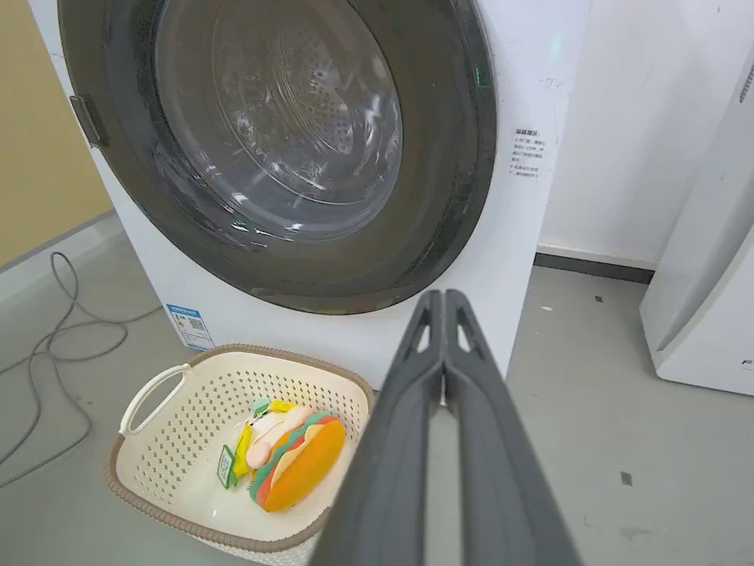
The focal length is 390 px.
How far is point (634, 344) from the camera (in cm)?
83.1
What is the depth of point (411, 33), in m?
0.317
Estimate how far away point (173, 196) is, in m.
0.492
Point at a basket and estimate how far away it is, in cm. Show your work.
Position in the image: (166, 453)
Edge pixels: (195, 538), (274, 349)
Apparent size = sqrt((274 - 195)^2 + (538 - 349)^2) = 205 px
True size: about 25.2 cm
Distance = focal length * true size / apparent size = 390 * 25.2 / 205 = 47.9 cm
